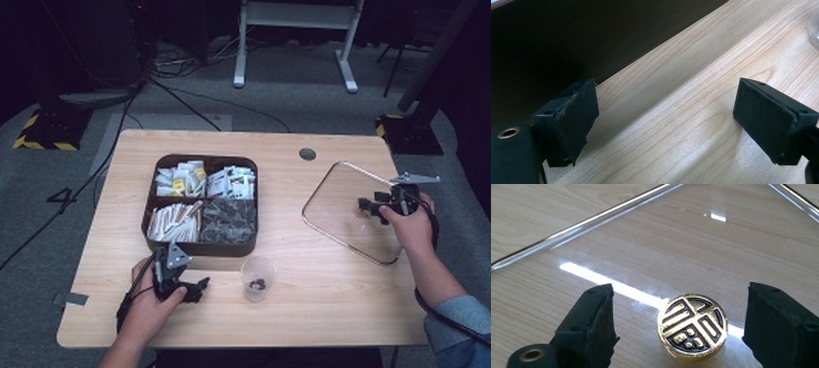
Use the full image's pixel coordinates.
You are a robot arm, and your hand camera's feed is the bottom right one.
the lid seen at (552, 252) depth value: 8 inches
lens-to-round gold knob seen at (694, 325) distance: 5 inches
